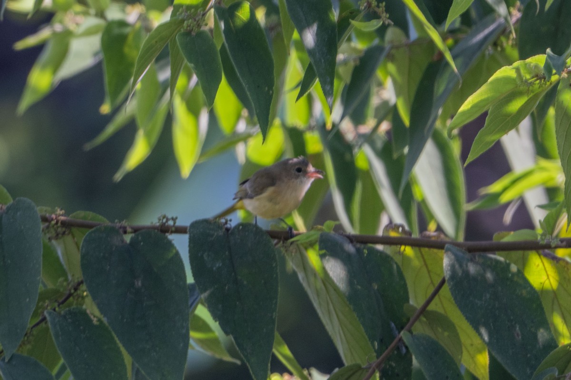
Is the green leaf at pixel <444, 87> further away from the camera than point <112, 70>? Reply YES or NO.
NO
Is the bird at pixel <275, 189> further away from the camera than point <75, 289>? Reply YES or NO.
YES
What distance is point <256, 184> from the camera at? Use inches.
Measured from the camera, point <256, 184> is 33.4 inches away.
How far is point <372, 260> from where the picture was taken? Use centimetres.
The distance from the camera to point <372, 260> is 56.5 centimetres.
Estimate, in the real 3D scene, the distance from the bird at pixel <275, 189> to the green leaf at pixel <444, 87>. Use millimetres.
The actual distance between the bird at pixel <275, 189> and the green leaf at pixel <444, 87> is close to 255 millimetres.
